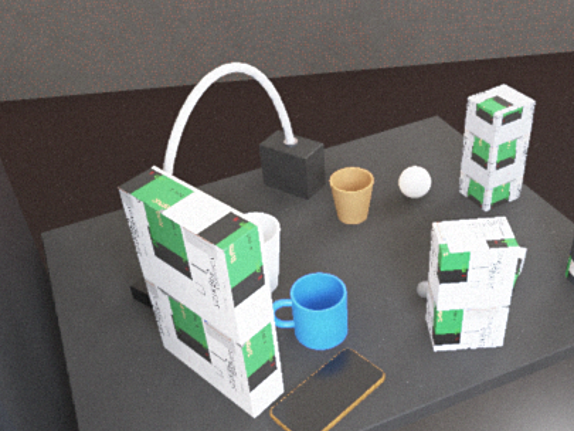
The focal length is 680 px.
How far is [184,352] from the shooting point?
0.96 meters

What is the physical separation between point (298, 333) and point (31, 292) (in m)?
0.41

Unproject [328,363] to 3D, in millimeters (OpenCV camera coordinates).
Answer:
(58, 210, 956)

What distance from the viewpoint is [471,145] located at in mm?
1181

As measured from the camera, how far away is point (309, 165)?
4.070 feet

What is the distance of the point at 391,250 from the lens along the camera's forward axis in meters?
1.15

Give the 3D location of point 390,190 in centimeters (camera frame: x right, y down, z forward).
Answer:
(19.5, -4.6, 128.3)

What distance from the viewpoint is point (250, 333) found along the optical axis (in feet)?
2.68

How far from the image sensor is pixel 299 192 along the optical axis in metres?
1.28

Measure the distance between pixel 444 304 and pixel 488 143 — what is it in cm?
35.0

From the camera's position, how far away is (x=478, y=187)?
120.4 cm

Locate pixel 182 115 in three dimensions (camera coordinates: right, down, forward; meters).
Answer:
(-0.156, -0.148, 1.001)

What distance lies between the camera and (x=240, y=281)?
30.04 inches

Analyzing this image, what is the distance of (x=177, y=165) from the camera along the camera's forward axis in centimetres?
277.3

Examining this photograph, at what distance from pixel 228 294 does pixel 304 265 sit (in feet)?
1.25
